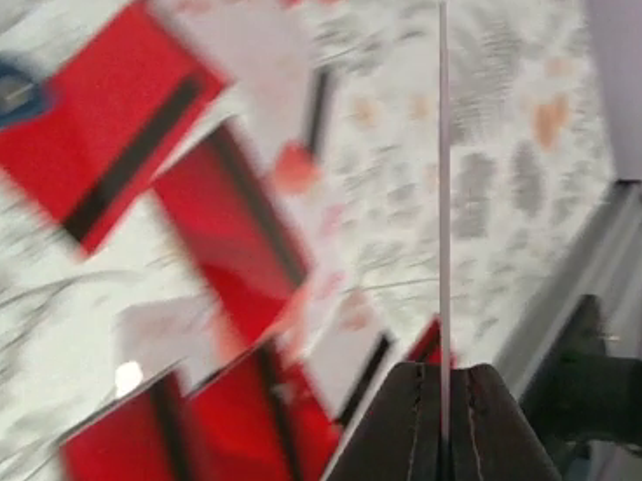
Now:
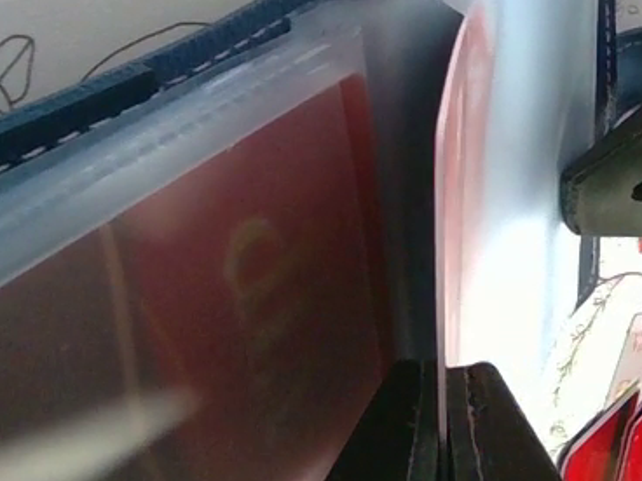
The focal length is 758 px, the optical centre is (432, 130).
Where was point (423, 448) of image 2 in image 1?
on the gripper
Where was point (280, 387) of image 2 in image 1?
out of view
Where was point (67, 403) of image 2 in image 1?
out of view
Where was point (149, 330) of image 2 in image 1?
out of view
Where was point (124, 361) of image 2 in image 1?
out of view
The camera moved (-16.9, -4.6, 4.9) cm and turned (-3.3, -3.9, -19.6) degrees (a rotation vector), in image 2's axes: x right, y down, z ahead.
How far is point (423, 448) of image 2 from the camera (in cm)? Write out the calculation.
In image 1: it moves with the camera, so can't triangulate
Estimated depth: about 7.1 cm
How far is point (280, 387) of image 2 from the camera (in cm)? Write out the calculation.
In image 1: out of view, so can't triangulate
Estimated depth: about 9.2 cm
